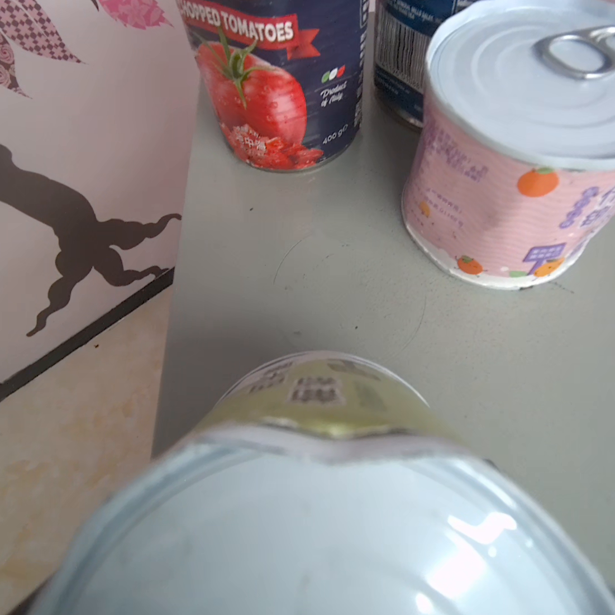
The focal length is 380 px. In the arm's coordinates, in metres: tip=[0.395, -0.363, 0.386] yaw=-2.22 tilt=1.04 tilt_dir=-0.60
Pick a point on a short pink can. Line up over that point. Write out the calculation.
Short pink can: pixel (547, 146)
Going straight down, the gripper lands at: (321, 497)
Error right in the image ≈ 0.064 m
Error up in the image ≈ 0.070 m
Image right, in the arm's axes = (cos(yaw), sin(yaw)) = (cos(-2.22), sin(-2.22)) = (-0.605, -0.797)
Image up, in the arm's axes = (-sin(yaw), cos(yaw)) = (0.797, -0.605)
Move = error right · image right + error up · image up = 0.064 · (-0.605, -0.797) + 0.070 · (0.797, -0.605) = (0.017, -0.093) m
Target = tip + move = (0.395, -0.363) + (0.017, -0.093) = (0.412, -0.456) m
Distance to move = √(0.017² + (-0.093)²) = 0.095 m
Lined up to begin with (within 0.02 m)? 0.095 ≥ 0.02, so no
